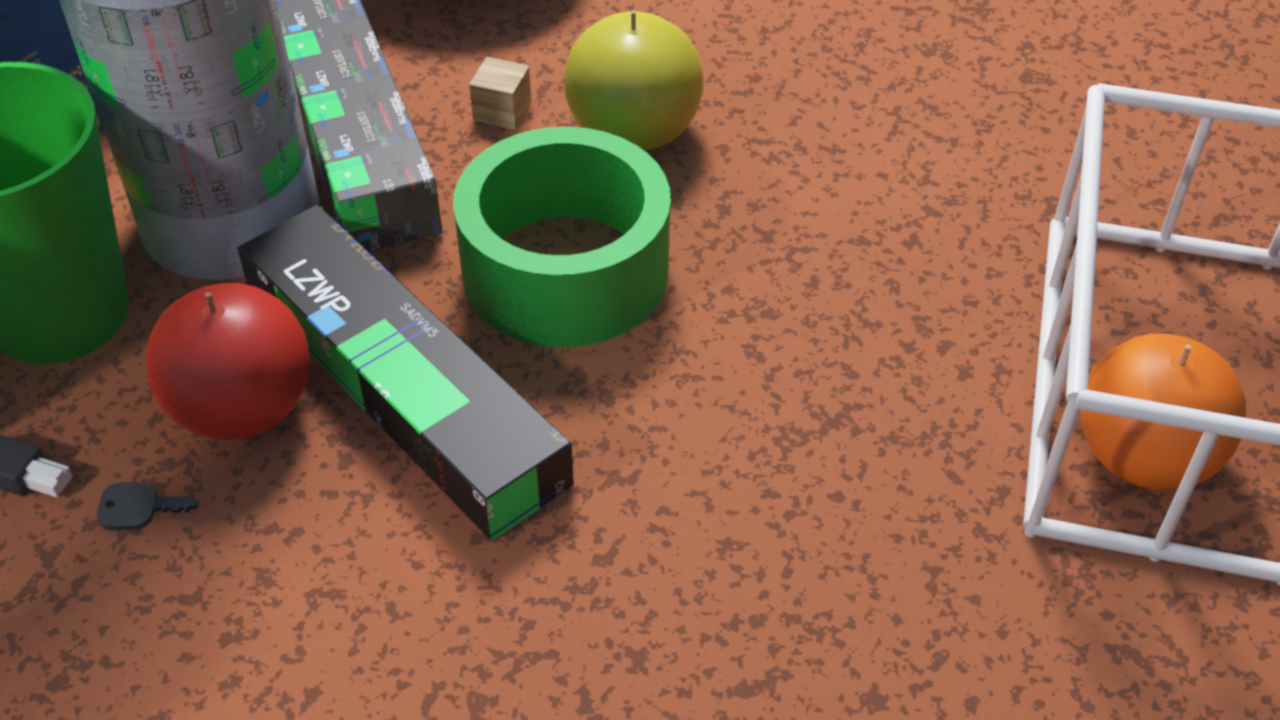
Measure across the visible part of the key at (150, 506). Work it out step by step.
Physical size ≈ 4.2 cm
Edges: (99, 506), (197, 506)
Size in pixels = 197 - 99 = 98 px
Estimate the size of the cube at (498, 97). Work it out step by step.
Physical size ≈ 3.4 cm
Edges: (493, 124), (507, 61)
Size in pixels = sqrt((507 - 493)^2 + (124 - 61)^2) = 65 px
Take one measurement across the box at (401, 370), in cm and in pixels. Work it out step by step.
Physical size ≈ 5.1 cm
Edges: (363, 407), (447, 326)
Size in pixels = sqrt((447 - 363)^2 + (407 - 326)^2) = 117 px
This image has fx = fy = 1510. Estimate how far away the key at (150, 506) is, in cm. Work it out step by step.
Depth = focal length * physical size / size in pixels = 1510 * 4.2 / 98 = 64.7 cm
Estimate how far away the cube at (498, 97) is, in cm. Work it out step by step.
Depth = focal length * physical size / size in pixels = 1510 * 3.4 / 65 = 79.0 cm
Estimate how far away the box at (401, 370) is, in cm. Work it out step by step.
Depth = focal length * physical size / size in pixels = 1510 * 5.1 / 117 = 65.8 cm
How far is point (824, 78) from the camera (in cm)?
82.5
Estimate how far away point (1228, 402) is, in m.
0.60
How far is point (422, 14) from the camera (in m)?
0.86
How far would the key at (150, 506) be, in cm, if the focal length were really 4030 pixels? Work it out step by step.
Depth = focal length * physical size / size in pixels = 4030 * 4.2 / 98 = 172.7 cm
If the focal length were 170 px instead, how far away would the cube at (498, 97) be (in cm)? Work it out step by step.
Depth = focal length * physical size / size in pixels = 170 * 3.4 / 65 = 8.9 cm
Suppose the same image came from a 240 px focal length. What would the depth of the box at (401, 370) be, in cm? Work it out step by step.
Depth = focal length * physical size / size in pixels = 240 * 5.1 / 117 = 10.5 cm
